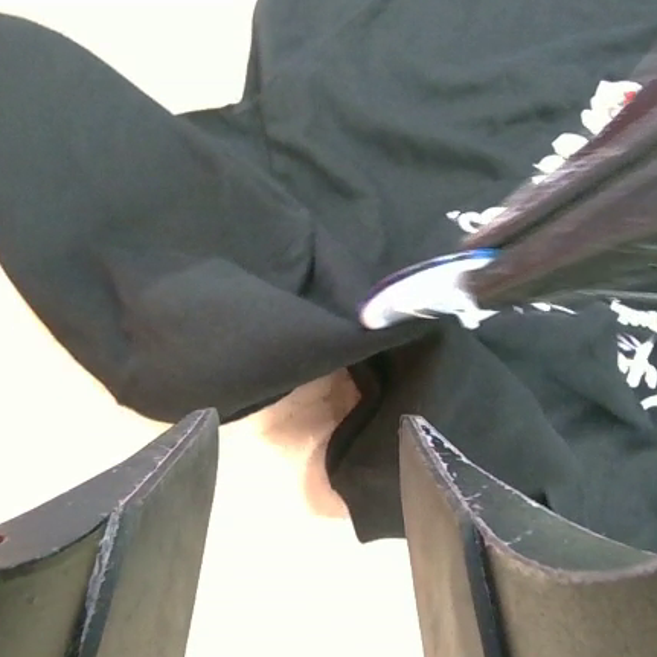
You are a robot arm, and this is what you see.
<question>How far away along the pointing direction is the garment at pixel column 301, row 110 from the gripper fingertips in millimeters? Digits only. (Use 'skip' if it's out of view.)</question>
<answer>189</answer>
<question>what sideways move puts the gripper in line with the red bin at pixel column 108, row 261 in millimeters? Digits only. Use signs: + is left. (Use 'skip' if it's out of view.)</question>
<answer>skip</answer>
